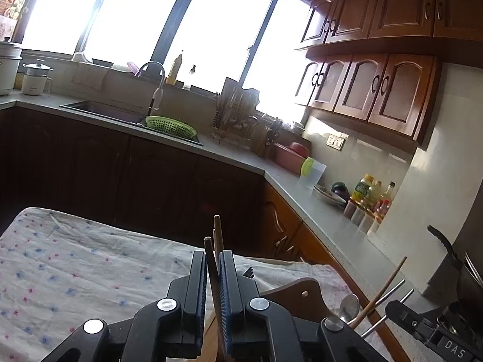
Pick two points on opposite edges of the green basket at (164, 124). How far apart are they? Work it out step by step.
True size ≈ 28.7 cm
Edges: (145, 119), (196, 133)
Apparent size = √((196 - 145)² + (133 - 119)²) = 53 px
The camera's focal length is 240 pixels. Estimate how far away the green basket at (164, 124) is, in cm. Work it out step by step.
Distance from the camera = focal length · true size / apparent size = 240 · 28.7 / 53 = 130.0 cm
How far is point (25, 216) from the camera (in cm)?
35.3
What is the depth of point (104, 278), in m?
0.328
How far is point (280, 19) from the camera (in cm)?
151.8
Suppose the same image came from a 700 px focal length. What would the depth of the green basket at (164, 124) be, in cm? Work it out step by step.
Distance from the camera = focal length · true size / apparent size = 700 · 28.7 / 53 = 379.1 cm
